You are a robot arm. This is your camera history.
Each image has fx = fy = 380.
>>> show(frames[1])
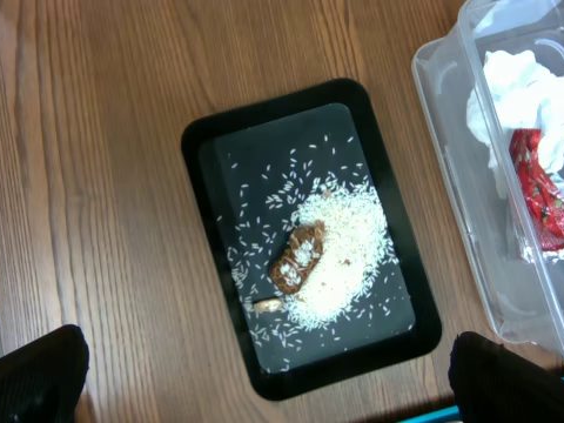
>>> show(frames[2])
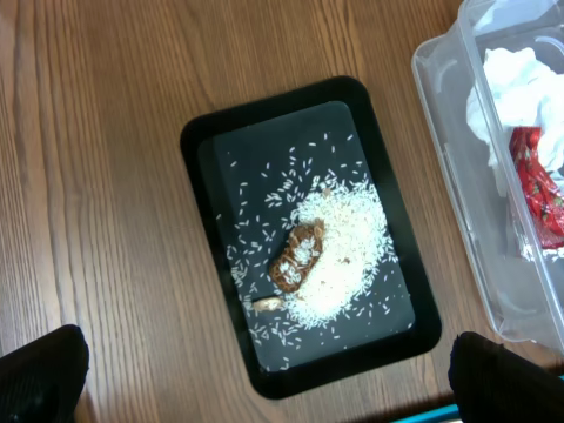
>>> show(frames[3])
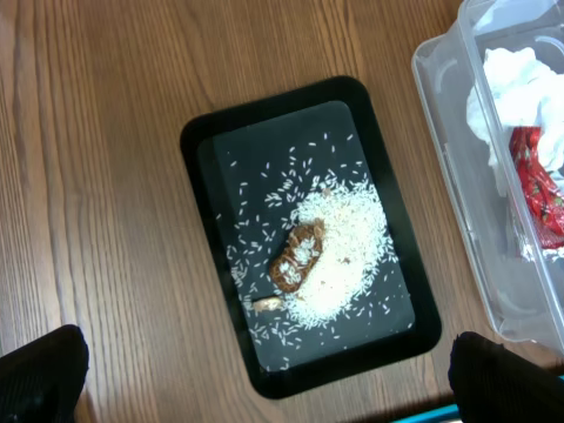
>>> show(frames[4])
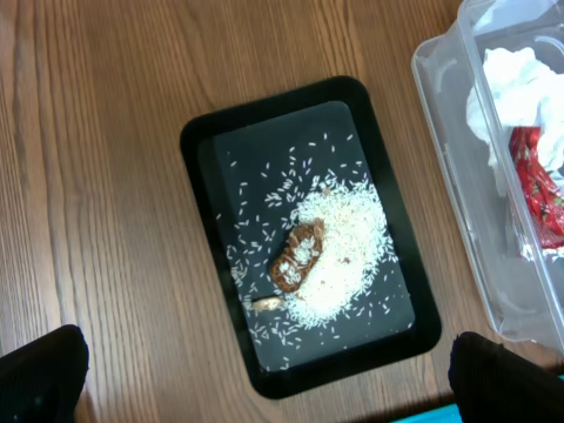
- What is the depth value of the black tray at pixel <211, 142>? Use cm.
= 39.4
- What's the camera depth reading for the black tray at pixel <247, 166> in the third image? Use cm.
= 39.4
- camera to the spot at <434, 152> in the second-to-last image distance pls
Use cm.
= 40.6
